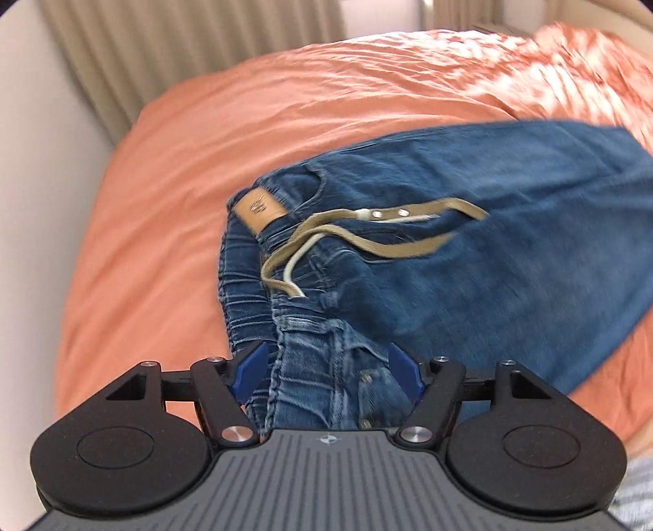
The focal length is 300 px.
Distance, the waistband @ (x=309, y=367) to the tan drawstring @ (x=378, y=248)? About 144 millimetres apart.
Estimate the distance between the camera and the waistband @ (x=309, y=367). Around 231 millimetres.
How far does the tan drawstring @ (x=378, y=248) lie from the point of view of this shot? About 313 millimetres from the camera.
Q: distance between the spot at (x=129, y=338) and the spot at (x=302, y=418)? approx 264 millimetres
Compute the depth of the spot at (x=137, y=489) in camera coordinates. It's 37 millimetres away.
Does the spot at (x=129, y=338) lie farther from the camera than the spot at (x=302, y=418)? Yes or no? Yes.
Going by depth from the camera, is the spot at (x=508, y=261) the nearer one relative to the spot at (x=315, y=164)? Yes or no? Yes.
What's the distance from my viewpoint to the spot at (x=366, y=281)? Estimated at 281 millimetres.
